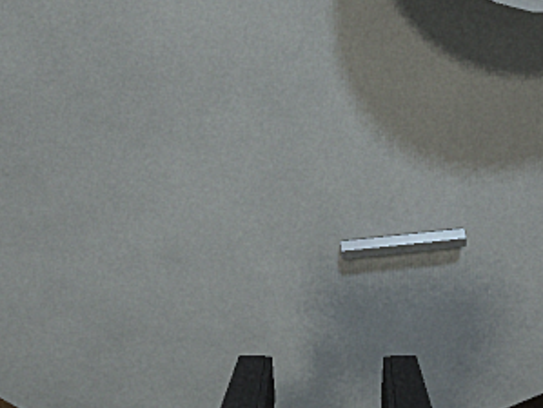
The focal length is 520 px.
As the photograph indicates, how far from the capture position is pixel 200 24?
0.510 feet

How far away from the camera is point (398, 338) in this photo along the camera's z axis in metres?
0.222

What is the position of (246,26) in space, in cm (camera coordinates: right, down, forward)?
(-0.7, -5.2, 15.4)

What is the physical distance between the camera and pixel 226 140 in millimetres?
176

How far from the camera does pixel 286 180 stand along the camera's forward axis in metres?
0.183

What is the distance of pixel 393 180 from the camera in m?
0.179

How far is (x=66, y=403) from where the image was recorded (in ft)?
0.861

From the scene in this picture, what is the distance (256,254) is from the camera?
0.203 m

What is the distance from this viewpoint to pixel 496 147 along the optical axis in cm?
16.8

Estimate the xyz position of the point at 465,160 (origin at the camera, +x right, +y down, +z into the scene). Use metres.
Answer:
(0.066, -0.015, 0.171)

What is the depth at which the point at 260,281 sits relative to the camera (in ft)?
0.690
